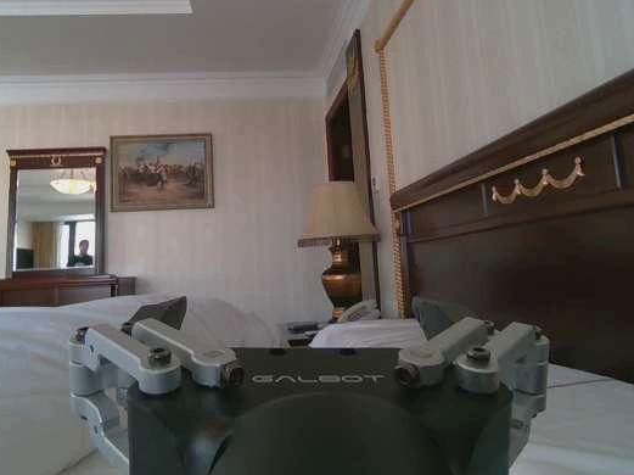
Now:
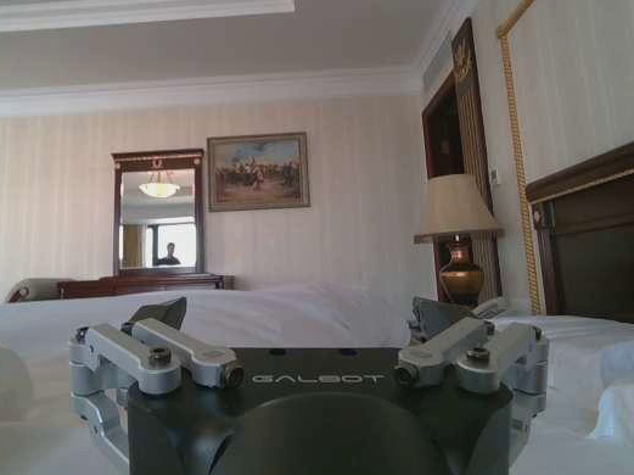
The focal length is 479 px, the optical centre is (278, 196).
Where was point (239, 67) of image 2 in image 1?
[143, 65]
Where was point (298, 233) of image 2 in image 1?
[201, 234]
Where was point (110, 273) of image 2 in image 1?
[2, 275]
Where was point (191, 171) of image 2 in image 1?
[92, 170]
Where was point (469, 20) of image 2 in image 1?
[357, 31]
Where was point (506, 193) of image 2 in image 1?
[382, 200]
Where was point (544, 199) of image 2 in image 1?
[403, 208]
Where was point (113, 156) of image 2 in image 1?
[8, 153]
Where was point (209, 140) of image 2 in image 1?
[113, 139]
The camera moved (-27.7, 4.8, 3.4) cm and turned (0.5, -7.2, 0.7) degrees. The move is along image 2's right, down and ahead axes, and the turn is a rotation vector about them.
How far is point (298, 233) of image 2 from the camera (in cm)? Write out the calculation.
Same point in image 1: (201, 234)
Lens distortion: small
Without the rotation = (201, 234) rotated by (-0.5, 7.2, -0.7) degrees = (262, 238)
Shift in x = 262 - 298 = -36 px
Pixels from centre = 262 - 278 = -16 px
Depth = (focal length * move right - pixels from centre * move ahead) / shift = (479 * (-27.7) - (-16) * 3.4) / (-36) = (-13268.3 - (-54.4)) / (-36) = -13213.9 / (-36) = 367.1 cm
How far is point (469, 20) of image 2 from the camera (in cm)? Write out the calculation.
Same point in image 1: (357, 31)
Lens distortion: small
Without the rotation = (357, 31) rotated by (-0.5, 7.2, -0.7) degrees = (418, 30)
Shift in x = 418 - 469 = -51 px
Pixels from centre = 418 - 278 = 140 px
Depth = (focal length * move right - pixels from centre * move ahead) / shift = (479 * (-27.7) - 140 * 3.4) / (-51) = (-13268.3 - 476) / (-51) = -13744.3 / (-51) = 269.5 cm
